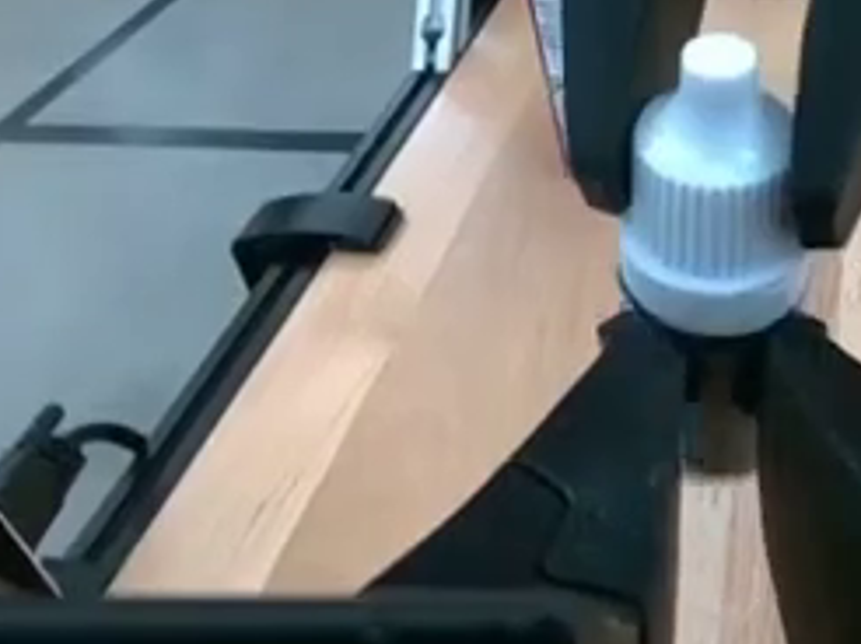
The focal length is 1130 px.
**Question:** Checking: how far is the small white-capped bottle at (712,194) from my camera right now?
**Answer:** 3.6in.

